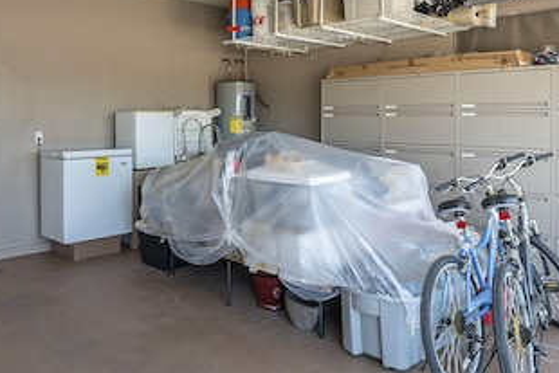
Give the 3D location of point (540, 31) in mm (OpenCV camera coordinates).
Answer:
(2233, -1339, 4355)

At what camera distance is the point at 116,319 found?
11.7 feet

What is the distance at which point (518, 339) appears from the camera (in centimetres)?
254

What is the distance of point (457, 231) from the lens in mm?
2728

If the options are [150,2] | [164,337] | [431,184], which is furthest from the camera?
[150,2]

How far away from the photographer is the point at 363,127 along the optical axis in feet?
16.9

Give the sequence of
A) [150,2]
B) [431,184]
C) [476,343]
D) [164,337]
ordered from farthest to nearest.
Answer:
[150,2]
[431,184]
[164,337]
[476,343]

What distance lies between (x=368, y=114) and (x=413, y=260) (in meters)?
2.41

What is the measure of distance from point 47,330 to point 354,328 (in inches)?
76.3

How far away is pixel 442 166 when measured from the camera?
15.0 ft

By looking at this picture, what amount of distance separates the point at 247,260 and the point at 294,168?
68 cm

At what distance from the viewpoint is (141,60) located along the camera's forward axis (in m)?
5.73

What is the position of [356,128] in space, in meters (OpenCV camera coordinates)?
(0.77, -0.60, 5.22)

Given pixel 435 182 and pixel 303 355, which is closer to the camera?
pixel 303 355

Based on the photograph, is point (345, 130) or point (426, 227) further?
point (345, 130)

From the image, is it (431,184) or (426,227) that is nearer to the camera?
(426,227)

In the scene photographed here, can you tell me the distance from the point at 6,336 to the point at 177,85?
357 centimetres

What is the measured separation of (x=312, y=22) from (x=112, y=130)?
2.55 m

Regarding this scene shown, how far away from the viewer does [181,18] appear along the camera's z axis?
6.02 m

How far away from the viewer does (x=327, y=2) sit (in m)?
4.46

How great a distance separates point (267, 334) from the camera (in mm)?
3343

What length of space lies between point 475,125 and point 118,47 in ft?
12.2

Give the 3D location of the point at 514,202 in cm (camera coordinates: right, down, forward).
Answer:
(121, 8, 270)
